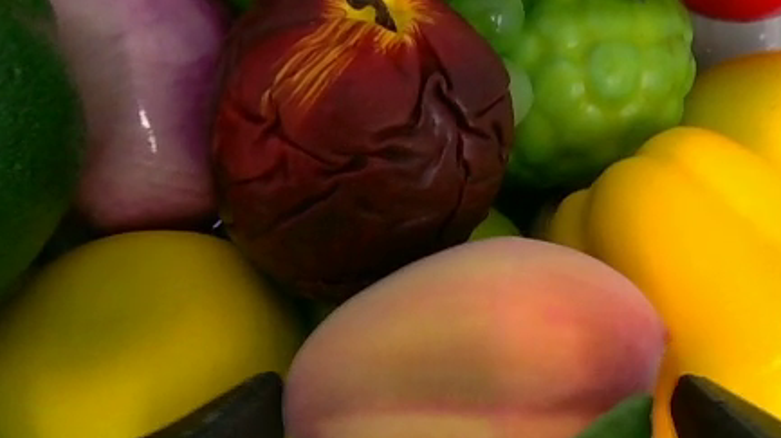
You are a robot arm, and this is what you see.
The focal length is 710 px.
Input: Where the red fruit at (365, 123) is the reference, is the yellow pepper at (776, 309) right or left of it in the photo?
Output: Right
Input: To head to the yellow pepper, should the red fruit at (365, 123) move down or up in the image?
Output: Down
